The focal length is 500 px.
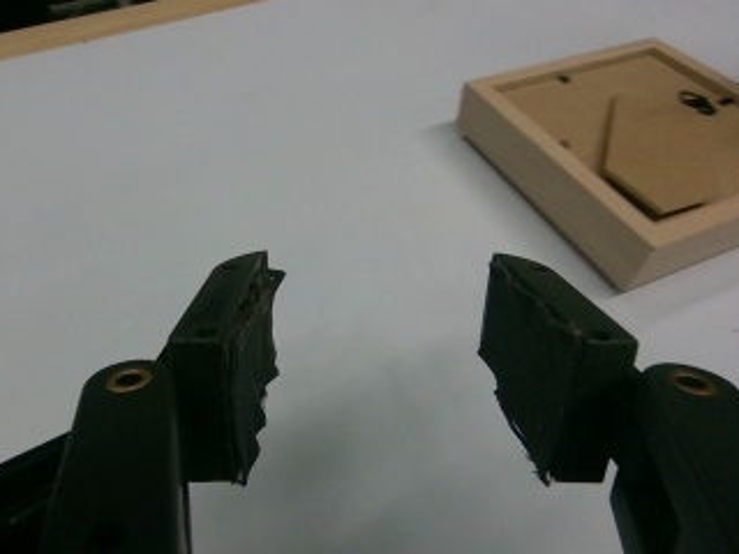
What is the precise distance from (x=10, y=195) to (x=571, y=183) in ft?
0.83

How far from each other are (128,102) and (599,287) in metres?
0.27

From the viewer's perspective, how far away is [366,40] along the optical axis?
335mm

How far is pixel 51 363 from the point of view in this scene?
171mm

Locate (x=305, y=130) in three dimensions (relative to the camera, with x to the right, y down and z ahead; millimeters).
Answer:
(-34, -79, 267)

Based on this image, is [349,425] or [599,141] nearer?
[349,425]

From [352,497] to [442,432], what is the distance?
35mm

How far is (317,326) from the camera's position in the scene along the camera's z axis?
0.613 ft

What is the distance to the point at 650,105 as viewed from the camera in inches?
9.53

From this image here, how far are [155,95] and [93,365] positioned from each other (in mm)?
182

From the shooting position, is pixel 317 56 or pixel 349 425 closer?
pixel 349 425

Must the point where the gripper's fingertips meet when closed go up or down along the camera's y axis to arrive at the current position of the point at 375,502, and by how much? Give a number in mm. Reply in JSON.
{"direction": "down", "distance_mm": 59}

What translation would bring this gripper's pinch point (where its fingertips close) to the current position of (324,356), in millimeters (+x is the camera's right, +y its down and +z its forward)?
(-17, 21, 65)

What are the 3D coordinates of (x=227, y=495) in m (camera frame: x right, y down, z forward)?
(-0.042, 0.065, 0.146)

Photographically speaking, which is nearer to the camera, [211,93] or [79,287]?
[79,287]

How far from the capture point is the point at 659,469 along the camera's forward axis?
0.213 feet

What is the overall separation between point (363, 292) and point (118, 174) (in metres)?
0.14

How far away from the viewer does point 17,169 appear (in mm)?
239

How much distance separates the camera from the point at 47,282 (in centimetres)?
19.5

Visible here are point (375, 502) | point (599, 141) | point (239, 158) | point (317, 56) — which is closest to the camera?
point (375, 502)

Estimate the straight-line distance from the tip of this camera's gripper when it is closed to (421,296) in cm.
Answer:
8.6

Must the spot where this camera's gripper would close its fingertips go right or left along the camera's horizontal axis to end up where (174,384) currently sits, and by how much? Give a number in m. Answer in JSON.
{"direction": "left", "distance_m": 0.029}

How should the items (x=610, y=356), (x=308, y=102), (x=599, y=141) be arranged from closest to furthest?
(x=610, y=356)
(x=599, y=141)
(x=308, y=102)

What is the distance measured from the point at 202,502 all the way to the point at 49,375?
75 millimetres

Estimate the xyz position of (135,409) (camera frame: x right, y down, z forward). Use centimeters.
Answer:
(-3.1, 1.7, 6.3)

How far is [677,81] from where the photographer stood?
0.26 metres

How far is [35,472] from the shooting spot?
2.45 inches
